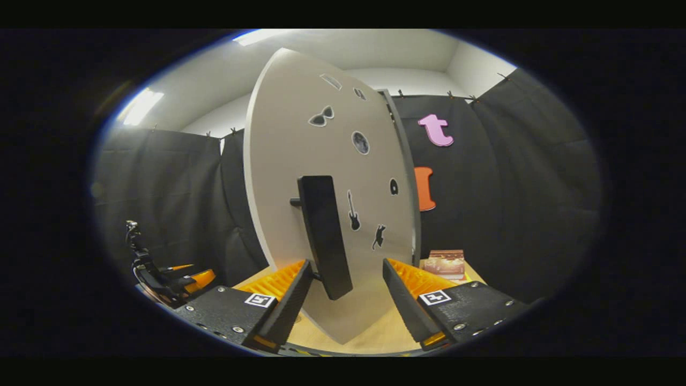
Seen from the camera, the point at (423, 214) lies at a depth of 29.3 inches.
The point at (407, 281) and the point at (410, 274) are 0.5 inches apart.
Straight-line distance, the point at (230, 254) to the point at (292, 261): 49.5 inches.
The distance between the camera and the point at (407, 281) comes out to 3.9 inches.
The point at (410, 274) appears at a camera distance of 4.3 inches.
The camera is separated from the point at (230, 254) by 38.8 inches.
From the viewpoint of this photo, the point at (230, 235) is 38.0 inches away.
